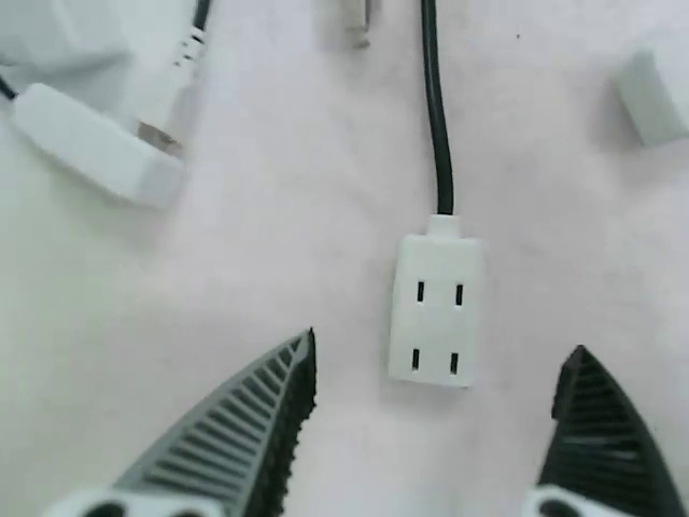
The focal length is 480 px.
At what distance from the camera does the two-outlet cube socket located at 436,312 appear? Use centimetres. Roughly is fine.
Its depth is about 16 centimetres.
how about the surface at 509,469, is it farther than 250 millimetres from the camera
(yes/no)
no
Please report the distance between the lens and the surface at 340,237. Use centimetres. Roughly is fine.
Its depth is about 17 centimetres.
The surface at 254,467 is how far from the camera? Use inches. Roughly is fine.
The surface at 254,467 sits about 3 inches away.
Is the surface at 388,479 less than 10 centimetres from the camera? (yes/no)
no
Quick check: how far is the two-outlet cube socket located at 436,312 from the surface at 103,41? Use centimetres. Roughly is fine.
About 15 centimetres.
